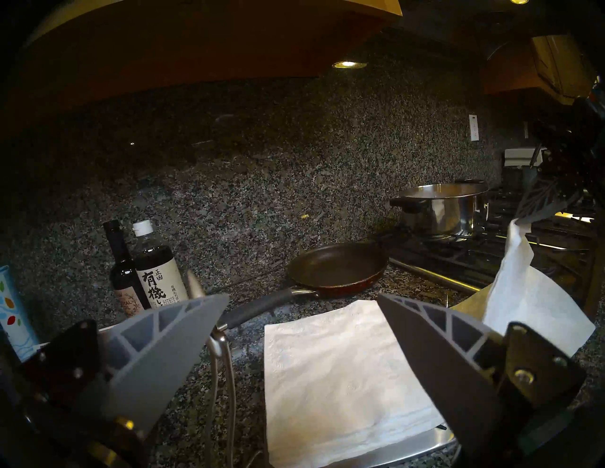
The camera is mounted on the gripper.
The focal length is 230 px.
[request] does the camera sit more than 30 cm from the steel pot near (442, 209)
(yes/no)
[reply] yes
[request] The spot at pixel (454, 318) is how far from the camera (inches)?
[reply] ~2.9 in
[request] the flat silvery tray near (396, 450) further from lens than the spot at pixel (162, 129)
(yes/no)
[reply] no
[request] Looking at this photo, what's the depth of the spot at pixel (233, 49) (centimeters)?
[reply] ~36.1 cm
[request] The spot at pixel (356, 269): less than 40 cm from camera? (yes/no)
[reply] no
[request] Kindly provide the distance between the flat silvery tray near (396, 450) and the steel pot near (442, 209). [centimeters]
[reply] ~44.3 cm
